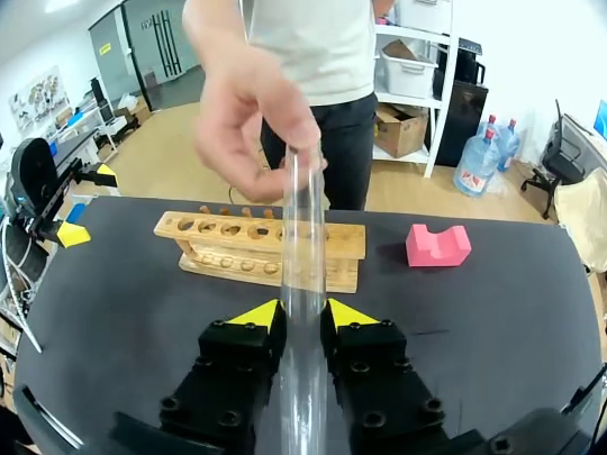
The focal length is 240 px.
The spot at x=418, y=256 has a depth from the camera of 26.7 centimeters.
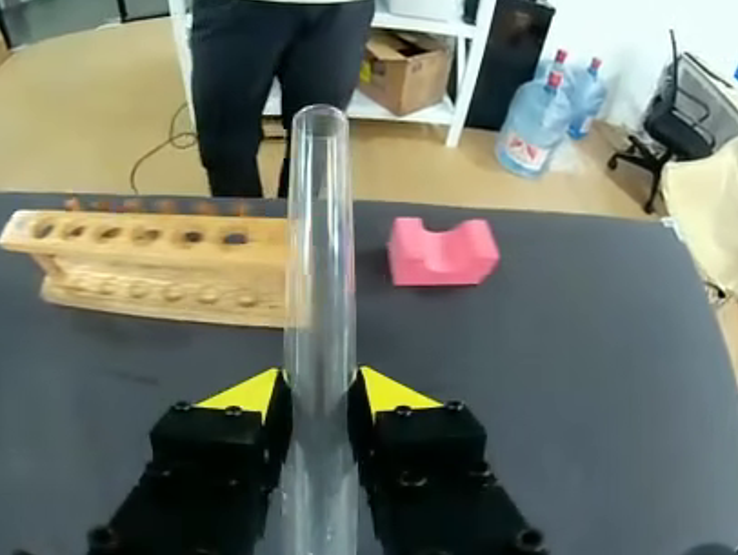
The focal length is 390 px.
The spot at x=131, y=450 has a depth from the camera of 21.2 centimeters.
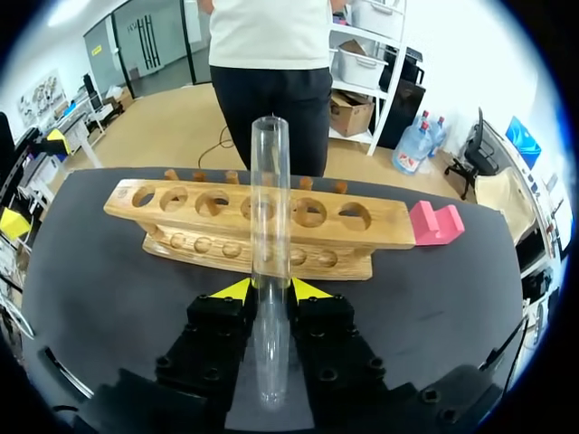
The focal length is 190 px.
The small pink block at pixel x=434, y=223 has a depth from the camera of 16.3 centimeters.
